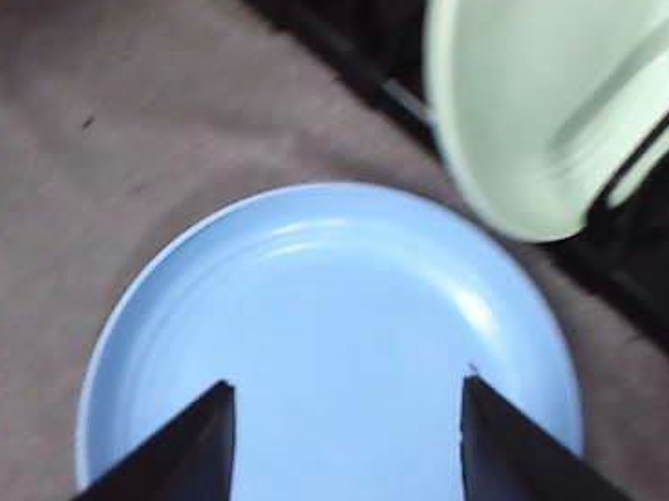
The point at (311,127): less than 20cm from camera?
no
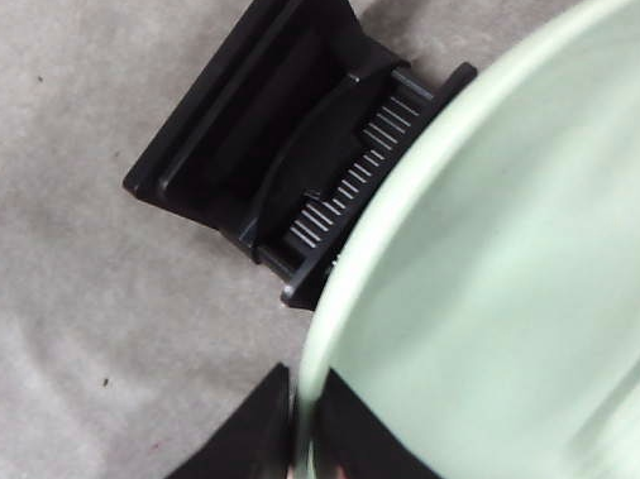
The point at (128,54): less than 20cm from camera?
no
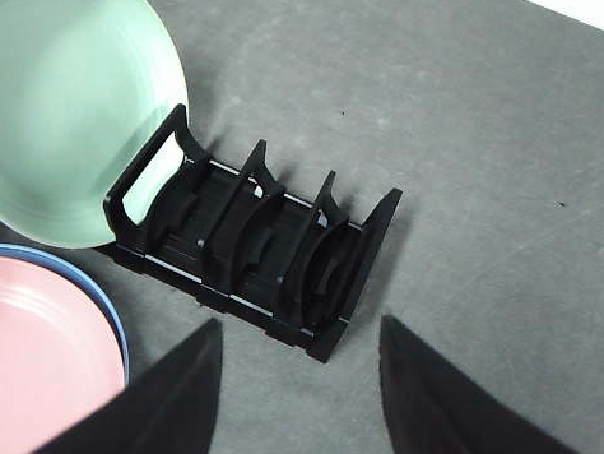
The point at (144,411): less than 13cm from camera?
yes
